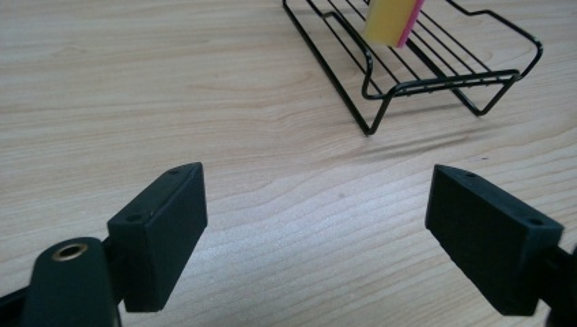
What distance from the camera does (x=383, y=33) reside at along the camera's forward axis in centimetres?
21.1

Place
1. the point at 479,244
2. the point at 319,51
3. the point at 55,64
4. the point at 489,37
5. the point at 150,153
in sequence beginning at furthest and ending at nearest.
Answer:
1. the point at 489,37
2. the point at 319,51
3. the point at 55,64
4. the point at 150,153
5. the point at 479,244

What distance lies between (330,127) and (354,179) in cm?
4.5

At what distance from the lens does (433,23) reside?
0.336 metres

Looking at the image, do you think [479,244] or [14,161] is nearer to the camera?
[479,244]

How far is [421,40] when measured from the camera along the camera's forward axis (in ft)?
0.997

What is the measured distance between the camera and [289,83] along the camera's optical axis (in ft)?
0.767

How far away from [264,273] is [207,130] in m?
0.099

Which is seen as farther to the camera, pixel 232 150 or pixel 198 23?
pixel 198 23

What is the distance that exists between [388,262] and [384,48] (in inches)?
8.44

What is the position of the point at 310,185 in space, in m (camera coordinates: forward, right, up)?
(0.178, 0.013, -0.013)

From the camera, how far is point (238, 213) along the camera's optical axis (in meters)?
0.161

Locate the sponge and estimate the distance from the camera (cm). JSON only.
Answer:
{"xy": [389, 21], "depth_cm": 20.4}

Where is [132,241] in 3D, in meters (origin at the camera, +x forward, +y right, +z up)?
(0.065, -0.034, -0.017)

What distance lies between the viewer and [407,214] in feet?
0.572

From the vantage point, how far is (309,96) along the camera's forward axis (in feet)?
0.748

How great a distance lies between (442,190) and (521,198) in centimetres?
14.8

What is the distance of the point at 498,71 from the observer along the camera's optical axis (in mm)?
196
